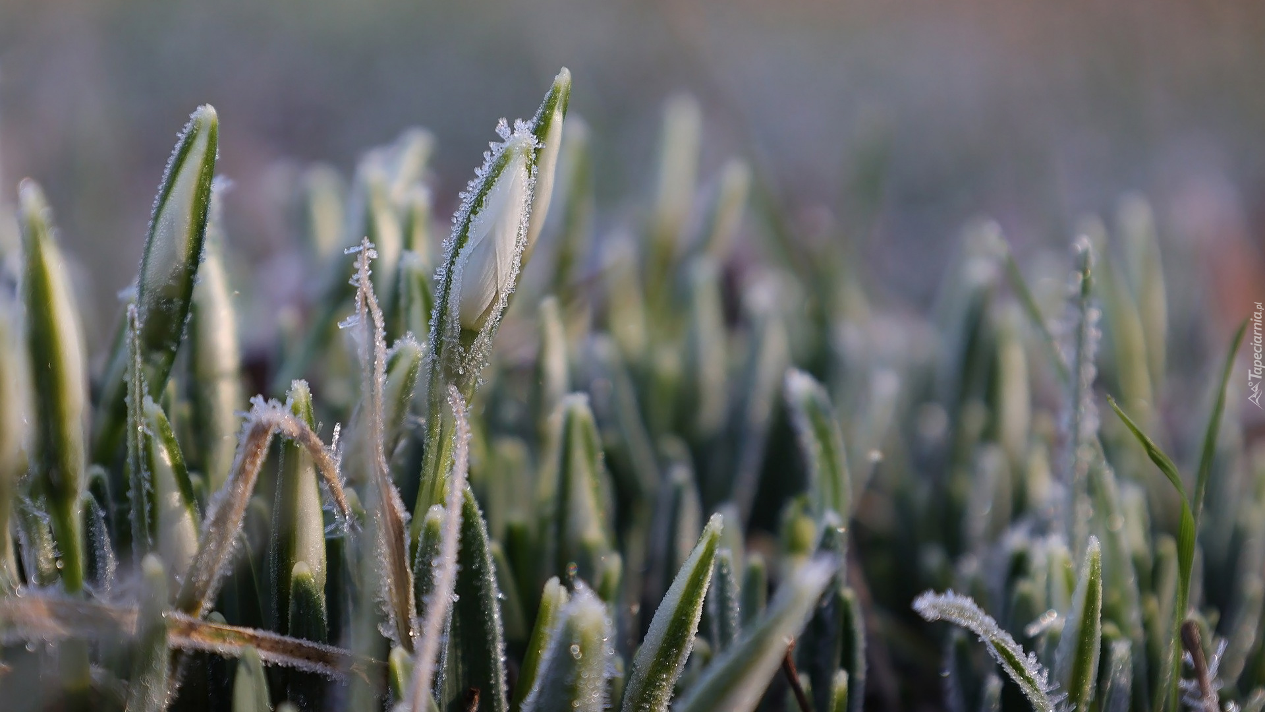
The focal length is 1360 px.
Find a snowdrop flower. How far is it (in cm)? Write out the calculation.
Pixel: (495, 235)
Edges: (470, 328), (522, 133)
Size in the image = sqrt((522 - 470)^2 + (328 - 133)^2) = 202 px
Physical size: about 2.2 cm
Distance from the camera = focal length * physical size / size in the image = 1360 * 2.2 / 202 = 14.8 cm
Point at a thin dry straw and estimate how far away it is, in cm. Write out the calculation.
Pixel: (379, 459)
Edges: (360, 246), (405, 649)
Size in the image = sqrt((405 - 360)^2 + (649 - 246)^2) = 406 px
Physical size: about 4.5 cm
Distance from the camera = focal length * physical size / size in the image = 1360 * 4.5 / 406 = 15.1 cm
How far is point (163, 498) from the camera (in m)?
0.156
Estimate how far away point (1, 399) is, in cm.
14.1
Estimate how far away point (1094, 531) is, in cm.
19.2
